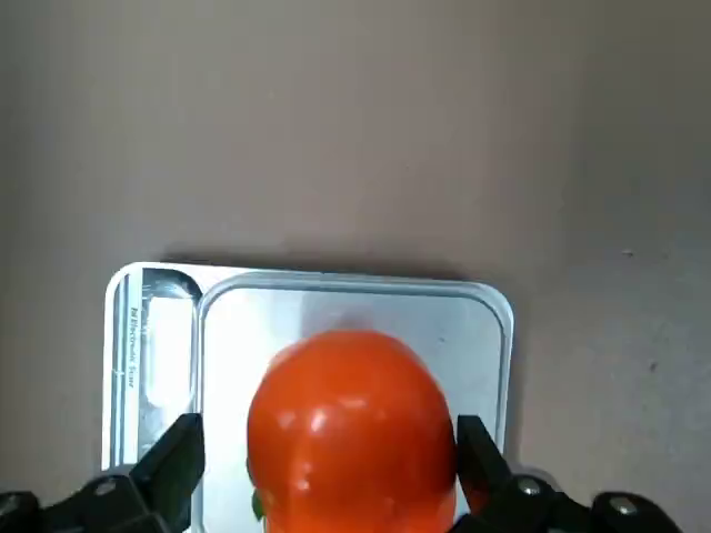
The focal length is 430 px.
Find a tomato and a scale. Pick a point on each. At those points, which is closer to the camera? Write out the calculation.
Tomato: pixel (350, 426), depth ≈ 12.3 cm
Scale: pixel (469, 333), depth ≈ 20.5 cm
Depths: 12.3 < 20.5
Answer: tomato
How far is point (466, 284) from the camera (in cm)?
20.9
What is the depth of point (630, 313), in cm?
23.1
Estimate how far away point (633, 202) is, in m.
0.227
